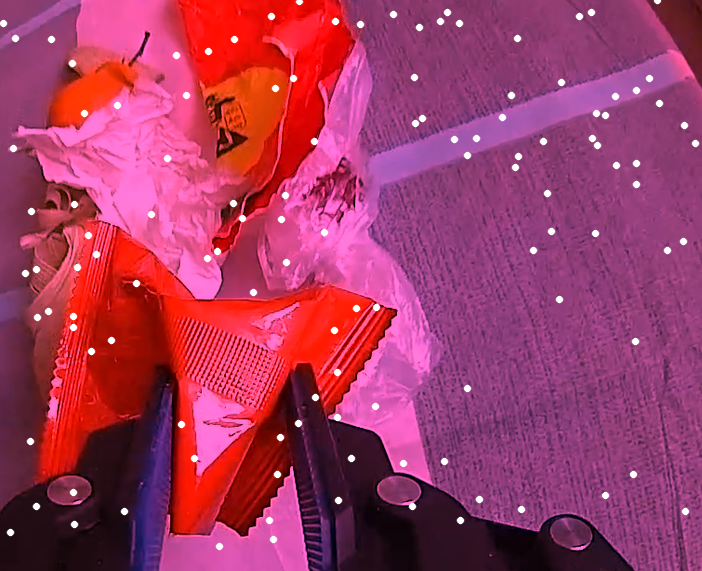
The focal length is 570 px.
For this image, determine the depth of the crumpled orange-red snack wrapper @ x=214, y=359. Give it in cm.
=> 11.0 cm.
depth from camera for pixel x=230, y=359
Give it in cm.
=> 11.1 cm.
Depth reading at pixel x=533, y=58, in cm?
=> 22.9 cm.
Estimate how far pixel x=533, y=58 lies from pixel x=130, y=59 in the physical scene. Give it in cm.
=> 21.1 cm.
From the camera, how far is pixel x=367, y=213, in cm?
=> 20.7 cm.
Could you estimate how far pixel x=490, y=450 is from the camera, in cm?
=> 19.2 cm.
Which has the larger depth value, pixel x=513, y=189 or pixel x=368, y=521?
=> Pixel x=513, y=189.
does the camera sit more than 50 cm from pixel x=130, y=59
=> No.
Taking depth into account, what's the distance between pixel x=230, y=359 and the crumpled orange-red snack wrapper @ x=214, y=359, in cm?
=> 0.3 cm.
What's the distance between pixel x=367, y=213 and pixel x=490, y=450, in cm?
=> 9.5 cm.
